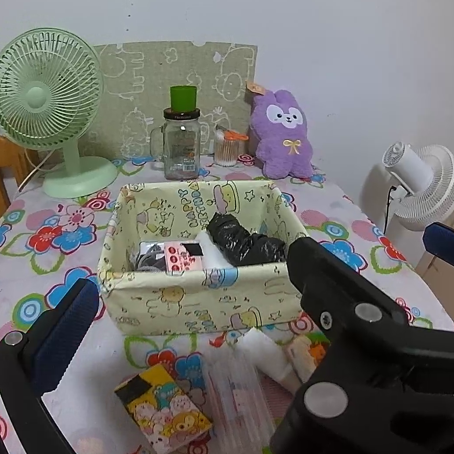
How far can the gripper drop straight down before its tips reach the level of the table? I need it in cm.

15 cm

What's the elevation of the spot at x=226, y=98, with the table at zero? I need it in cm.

14 cm

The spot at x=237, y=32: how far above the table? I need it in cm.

31 cm

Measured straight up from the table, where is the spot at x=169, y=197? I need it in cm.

8 cm

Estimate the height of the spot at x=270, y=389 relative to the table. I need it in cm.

0 cm

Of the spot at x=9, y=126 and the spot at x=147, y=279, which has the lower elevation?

the spot at x=147, y=279

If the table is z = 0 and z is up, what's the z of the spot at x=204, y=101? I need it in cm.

13 cm

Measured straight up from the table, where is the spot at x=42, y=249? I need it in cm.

0 cm

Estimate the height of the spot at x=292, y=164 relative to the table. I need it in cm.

3 cm

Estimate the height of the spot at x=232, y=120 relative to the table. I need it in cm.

9 cm

